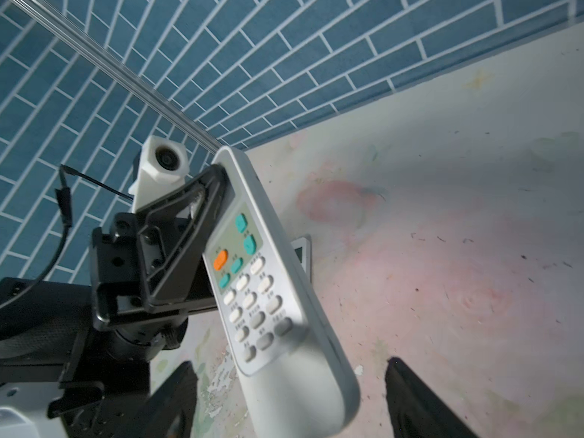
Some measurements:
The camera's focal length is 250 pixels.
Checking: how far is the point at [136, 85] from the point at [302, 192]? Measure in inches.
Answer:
21.7 in
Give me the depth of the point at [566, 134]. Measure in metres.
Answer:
0.255 m
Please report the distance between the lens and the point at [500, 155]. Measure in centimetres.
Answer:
28.6 cm
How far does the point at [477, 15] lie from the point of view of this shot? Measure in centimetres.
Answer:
34.4 cm
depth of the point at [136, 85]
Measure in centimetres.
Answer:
67.3 cm
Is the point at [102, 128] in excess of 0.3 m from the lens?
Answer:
yes
